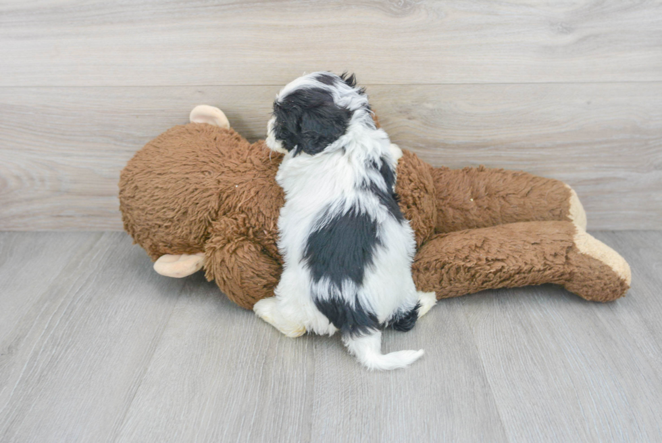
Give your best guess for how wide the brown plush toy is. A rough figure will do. 21cm
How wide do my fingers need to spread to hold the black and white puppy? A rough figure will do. 12cm
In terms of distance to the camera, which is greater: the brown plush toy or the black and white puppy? the brown plush toy
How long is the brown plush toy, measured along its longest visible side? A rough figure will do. 54cm
